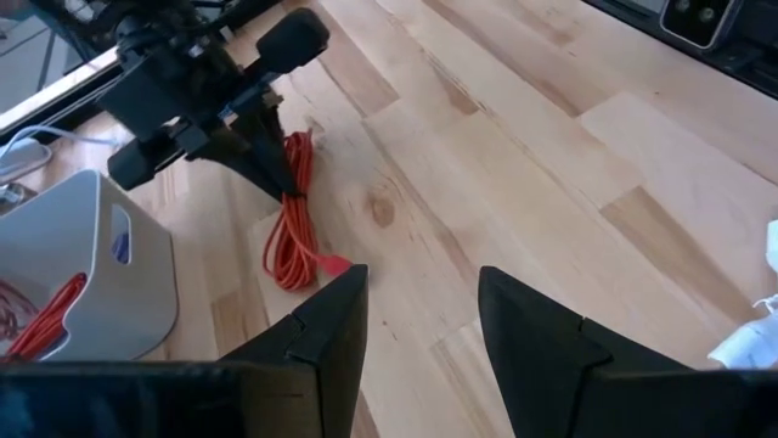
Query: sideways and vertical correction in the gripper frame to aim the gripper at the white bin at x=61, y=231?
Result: 29.6 centimeters to the left, then 6.6 centimeters down
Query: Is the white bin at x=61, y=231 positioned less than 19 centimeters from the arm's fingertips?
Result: No
